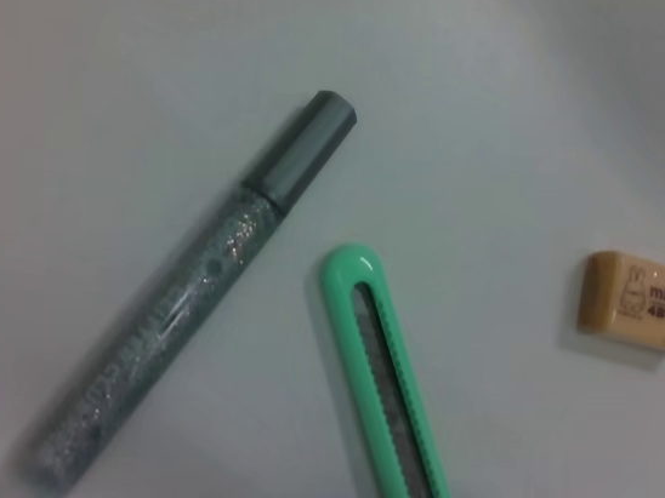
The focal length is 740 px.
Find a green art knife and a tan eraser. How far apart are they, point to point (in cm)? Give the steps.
Green art knife: pixel (390, 377), depth ≈ 19.0 cm
Tan eraser: pixel (624, 302), depth ≈ 20.3 cm
Gap in the image plane ≈ 6.8 cm
Depth gap = 20.3 − 19.0 = 1.3 cm
Straight-line distance = √(gap in the image plane² + depth gap²) = √(6.8² + 1.3²) = 6.9 cm
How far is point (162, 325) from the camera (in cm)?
16.7
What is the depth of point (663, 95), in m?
0.22
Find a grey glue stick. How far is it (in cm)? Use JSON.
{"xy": [193, 305], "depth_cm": 17.0}
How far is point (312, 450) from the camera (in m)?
0.19
